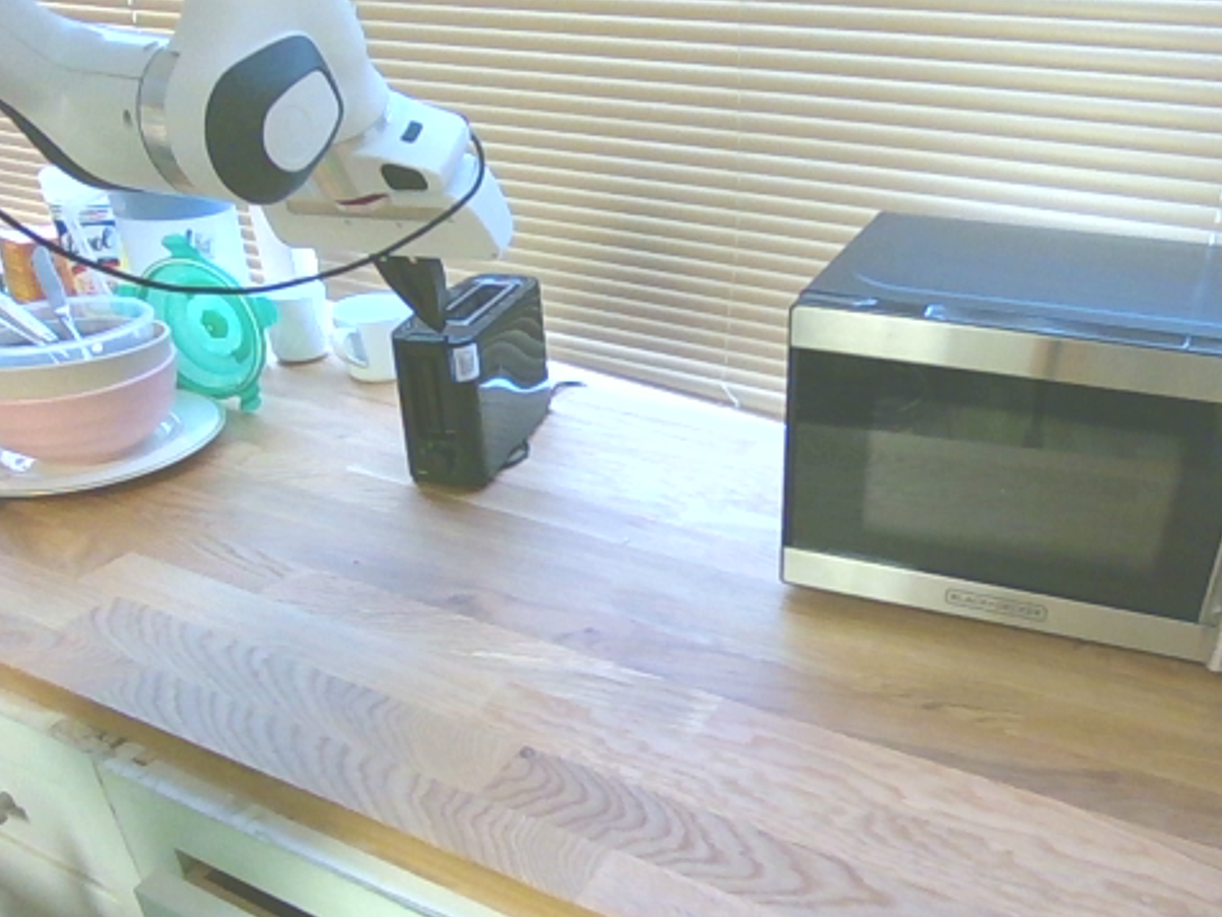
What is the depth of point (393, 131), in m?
0.71
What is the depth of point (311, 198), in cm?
78.0
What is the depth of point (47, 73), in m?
0.59
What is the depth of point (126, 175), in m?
0.63
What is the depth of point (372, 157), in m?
0.70
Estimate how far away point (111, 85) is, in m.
0.59
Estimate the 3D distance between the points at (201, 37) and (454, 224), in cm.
21.3
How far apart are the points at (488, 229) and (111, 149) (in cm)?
24.2
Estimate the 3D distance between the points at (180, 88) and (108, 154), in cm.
7.6
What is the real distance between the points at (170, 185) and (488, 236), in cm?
21.4
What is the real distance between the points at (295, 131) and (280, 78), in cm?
3.1
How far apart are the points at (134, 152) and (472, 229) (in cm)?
22.7
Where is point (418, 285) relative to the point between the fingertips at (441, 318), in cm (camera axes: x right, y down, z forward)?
-0.5, -1.8, -5.0
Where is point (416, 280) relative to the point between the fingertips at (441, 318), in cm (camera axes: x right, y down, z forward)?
-0.5, -2.1, -5.5
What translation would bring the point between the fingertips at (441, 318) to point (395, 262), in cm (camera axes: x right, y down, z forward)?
-1.8, -3.2, -6.9
